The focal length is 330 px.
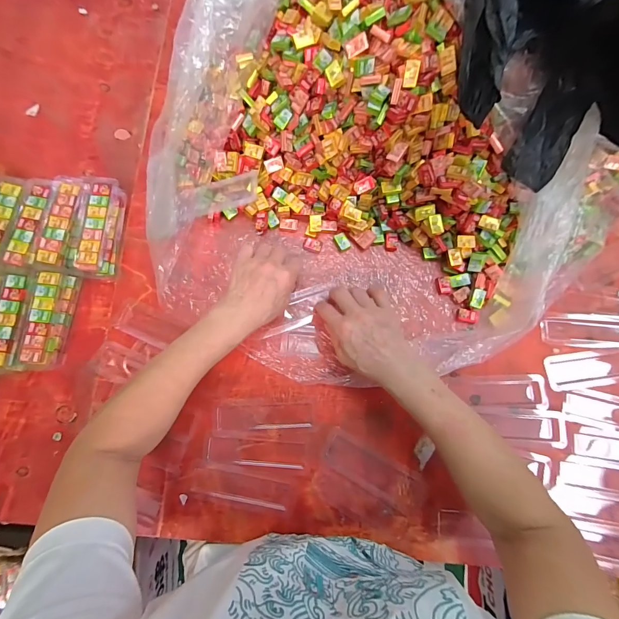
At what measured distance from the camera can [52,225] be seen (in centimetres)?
43.1

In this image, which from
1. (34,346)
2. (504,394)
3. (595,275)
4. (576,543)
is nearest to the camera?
(576,543)

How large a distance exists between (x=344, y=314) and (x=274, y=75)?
332 millimetres

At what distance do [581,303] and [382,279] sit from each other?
286 millimetres

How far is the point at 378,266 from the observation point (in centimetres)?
49.4

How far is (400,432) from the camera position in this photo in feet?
1.447

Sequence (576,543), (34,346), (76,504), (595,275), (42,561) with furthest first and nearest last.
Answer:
1. (595,275)
2. (34,346)
3. (576,543)
4. (76,504)
5. (42,561)

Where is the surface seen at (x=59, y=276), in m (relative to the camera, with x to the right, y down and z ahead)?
(-0.342, -0.043, 0.421)

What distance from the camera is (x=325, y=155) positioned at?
0.453 metres

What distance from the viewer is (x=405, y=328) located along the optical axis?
477 millimetres

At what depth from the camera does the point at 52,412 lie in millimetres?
400

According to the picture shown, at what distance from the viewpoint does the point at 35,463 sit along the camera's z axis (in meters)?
0.387

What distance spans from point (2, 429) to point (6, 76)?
0.571 metres

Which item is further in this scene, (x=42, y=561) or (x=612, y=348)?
(x=612, y=348)

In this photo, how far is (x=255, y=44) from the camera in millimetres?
464

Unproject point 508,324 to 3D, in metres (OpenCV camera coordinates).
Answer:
(0.268, 0.023, 0.468)

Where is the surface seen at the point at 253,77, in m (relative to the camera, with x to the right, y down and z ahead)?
(-0.080, -0.317, 0.463)

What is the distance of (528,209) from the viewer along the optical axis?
1.464ft

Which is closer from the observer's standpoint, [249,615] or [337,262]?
[249,615]

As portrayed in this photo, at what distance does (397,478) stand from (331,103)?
19.36 inches

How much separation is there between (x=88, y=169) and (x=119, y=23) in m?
0.287

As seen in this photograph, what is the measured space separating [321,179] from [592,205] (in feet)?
1.218

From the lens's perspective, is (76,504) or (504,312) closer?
(76,504)
